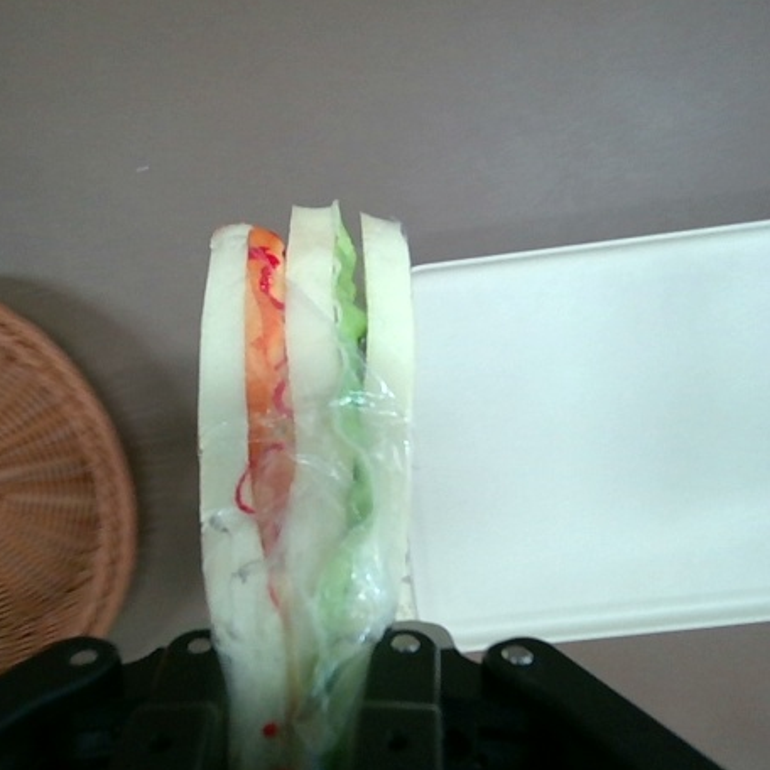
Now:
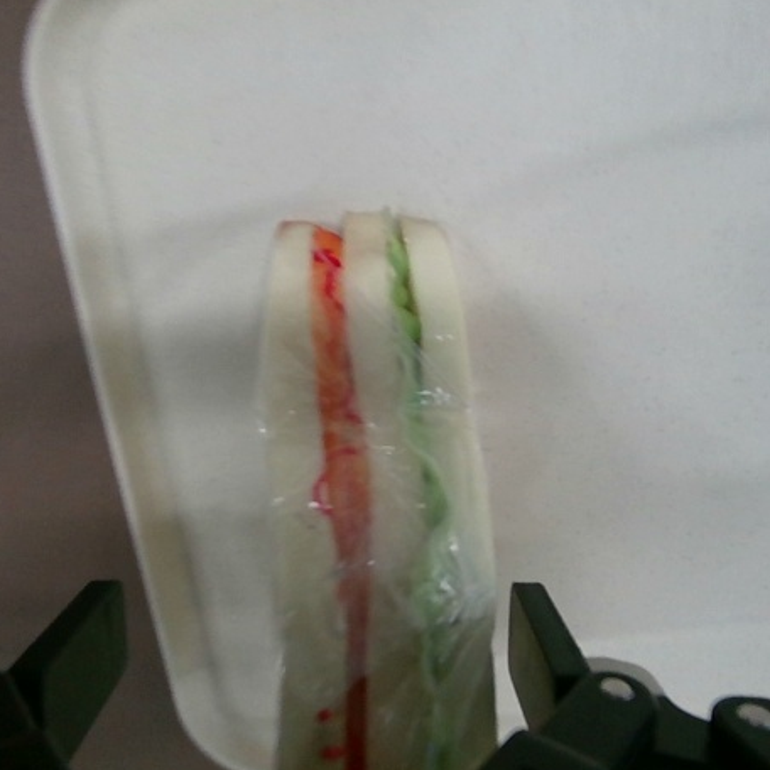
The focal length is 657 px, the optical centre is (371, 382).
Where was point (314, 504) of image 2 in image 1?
moved
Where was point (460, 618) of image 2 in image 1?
moved
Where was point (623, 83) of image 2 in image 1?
[628, 312]
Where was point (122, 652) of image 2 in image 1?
on the gripper
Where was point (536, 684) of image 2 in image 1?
on the gripper
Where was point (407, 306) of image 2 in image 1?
moved
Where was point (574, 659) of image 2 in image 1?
on the gripper
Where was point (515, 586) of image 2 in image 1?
on the gripper
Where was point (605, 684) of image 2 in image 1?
on the gripper
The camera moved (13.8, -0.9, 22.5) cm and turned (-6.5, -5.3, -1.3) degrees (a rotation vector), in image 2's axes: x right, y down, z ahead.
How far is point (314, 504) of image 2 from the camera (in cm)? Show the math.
Match in image 1: it moved, so can't triangulate
Depth ≈ 13.8 cm
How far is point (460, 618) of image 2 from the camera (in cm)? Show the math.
Match in image 1: it moved, so can't triangulate
Depth ≈ 13.8 cm
